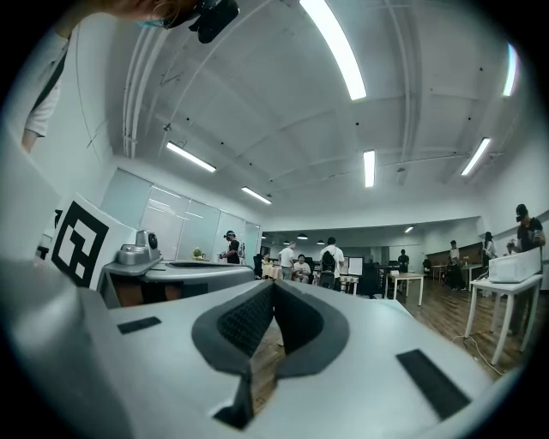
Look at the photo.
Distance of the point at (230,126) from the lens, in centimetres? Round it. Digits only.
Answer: 255
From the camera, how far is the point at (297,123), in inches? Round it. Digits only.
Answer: 92
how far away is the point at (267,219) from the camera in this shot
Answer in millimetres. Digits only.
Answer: 5806
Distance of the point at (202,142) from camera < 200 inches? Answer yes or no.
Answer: yes
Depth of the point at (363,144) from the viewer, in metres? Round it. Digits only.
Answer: 2.42
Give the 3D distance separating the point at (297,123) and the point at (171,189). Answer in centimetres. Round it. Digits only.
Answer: 362
